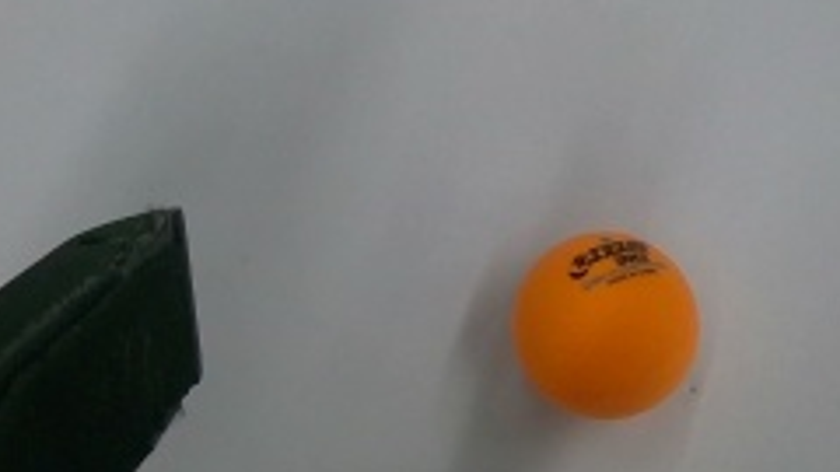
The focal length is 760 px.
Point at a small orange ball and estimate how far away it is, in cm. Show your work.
Pixel: (607, 309)
Edges: (607, 232), (607, 417)
Apparent size = 417 − 232 = 185 px
True size ≈ 3.9 cm
Distance = focal length × true size / apparent size = 760 × 3.9 / 185 = 16.0 cm
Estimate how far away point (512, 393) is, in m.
0.189
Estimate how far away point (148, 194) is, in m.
0.210
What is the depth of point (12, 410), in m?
0.058
